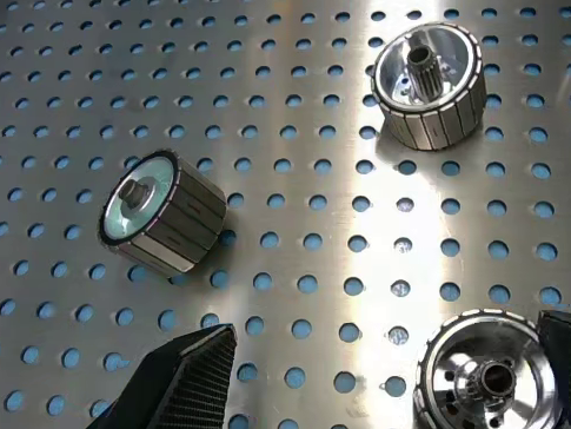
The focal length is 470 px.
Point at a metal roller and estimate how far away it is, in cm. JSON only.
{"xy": [163, 213], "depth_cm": 13.8}
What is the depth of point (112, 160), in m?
0.181
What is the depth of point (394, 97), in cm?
15.6
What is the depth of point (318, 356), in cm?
14.1
